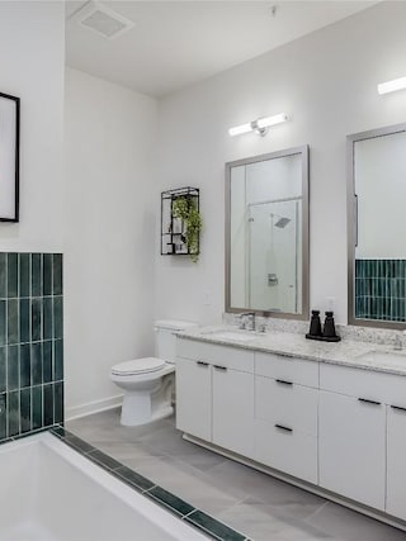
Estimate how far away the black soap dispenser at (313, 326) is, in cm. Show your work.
Edges: (318, 310), (313, 338)
True size ~ 19.2 cm
Size in pixels = sqrt((318 - 313)**2 + (338 - 310)**2) = 28 px
Focal length ~ 420 px
Depth = focal length * true size / size in pixels = 420 * 19.2 / 28 = 288.0 cm
